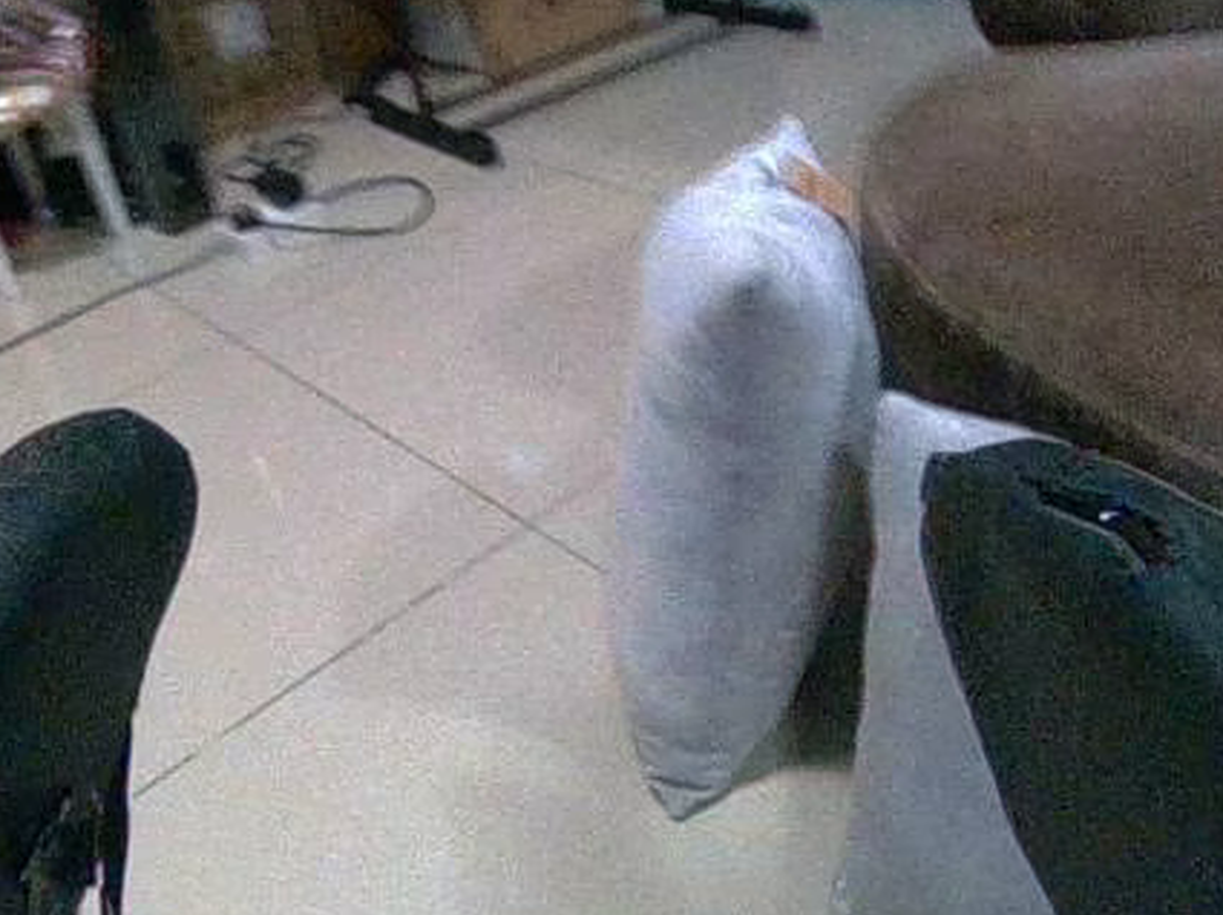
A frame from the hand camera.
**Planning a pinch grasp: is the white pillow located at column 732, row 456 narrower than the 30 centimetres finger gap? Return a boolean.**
true

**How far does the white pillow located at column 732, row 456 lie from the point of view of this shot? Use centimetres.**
66.2 centimetres

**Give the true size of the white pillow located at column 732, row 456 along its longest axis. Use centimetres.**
46.9 centimetres

